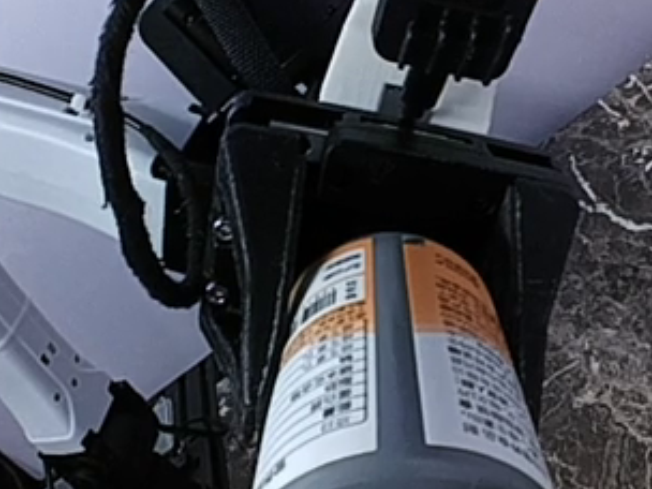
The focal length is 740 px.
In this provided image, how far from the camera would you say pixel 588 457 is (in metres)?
0.405

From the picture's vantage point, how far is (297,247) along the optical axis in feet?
0.549

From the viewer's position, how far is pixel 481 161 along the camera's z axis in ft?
0.640

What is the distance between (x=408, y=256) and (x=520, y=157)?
0.071m

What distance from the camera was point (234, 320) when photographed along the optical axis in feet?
0.645

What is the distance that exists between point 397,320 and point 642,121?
0.557 meters

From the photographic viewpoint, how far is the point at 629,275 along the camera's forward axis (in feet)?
1.605

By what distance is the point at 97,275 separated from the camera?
2.340ft

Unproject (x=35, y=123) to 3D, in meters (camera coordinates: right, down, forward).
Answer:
(-0.134, -0.055, 0.317)

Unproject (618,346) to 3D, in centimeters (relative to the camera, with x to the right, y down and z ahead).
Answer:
(19.1, 6.8, 45.2)

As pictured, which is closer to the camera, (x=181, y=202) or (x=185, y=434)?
(x=181, y=202)

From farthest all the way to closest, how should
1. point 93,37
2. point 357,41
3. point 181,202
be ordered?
point 93,37 > point 181,202 > point 357,41

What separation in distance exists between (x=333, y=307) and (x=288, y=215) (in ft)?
0.122

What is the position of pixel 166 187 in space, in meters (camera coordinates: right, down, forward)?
(-0.067, -0.024, 0.304)

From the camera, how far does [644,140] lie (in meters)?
0.583

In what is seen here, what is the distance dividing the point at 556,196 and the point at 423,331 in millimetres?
81

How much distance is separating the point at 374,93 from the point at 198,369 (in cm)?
60.3

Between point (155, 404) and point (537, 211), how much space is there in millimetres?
656

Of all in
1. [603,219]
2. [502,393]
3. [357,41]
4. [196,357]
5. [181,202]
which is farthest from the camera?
[196,357]

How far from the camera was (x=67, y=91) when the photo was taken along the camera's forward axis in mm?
335

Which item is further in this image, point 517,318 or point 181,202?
point 181,202

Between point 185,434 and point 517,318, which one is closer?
point 517,318

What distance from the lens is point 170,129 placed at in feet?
1.060
